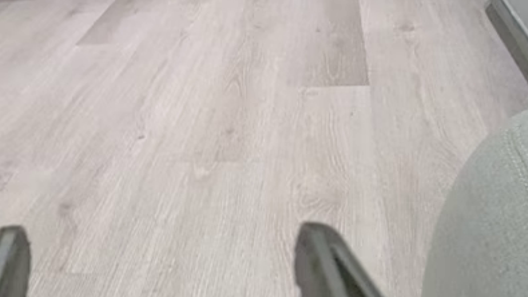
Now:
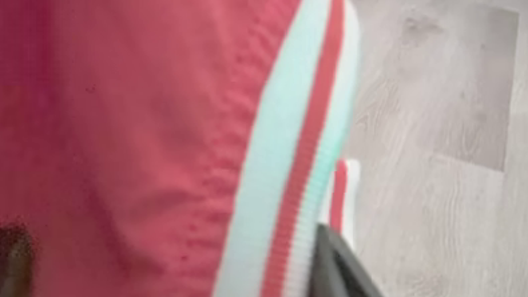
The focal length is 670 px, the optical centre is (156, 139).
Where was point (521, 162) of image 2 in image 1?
[383, 71]
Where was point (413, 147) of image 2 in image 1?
[287, 87]
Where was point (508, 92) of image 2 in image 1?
[359, 13]
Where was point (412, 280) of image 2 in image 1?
[313, 201]
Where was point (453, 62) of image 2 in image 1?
[305, 2]
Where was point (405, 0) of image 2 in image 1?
out of view
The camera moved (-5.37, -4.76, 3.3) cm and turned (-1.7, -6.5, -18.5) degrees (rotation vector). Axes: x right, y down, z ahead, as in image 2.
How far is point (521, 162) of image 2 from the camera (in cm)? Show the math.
In image 1: (383, 71)
Lens distortion: small
With the camera's turn undone = (383, 71) rotated by (1.7, 6.5, 18.5) degrees = (485, 139)
Disparity in x = 485 − 521 = -36 px
Pixels from centre = 485 − 156 = 329 px
Depth = (focal length × move right − pixels from centre × move ahead) ÷ disparity = (670 × (-5.37) − 329 × 3.3) ÷ (-36) = (-3597.9 − 1085.7) ÷ (-36) = -4683.6 ÷ (-36) = 130.1 cm
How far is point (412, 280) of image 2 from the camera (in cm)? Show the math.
In image 1: (313, 201)
Lens distortion: small
With the camera's turn undone = (313, 201) rotated by (1.7, 6.5, 18.5) degrees = (368, 243)
Disparity in x = 368 − 412 = -44 px
Pixels from centre = 368 − 156 = 212 px
Depth = (focal length × move right − pixels from centre × move ahead) ÷ disparity = (670 × (-5.37) − 212 × 3.3) ÷ (-44) = (-3597.9 − 699.6) ÷ (-44) = -4297.5 ÷ (-44) = 97.7 cm
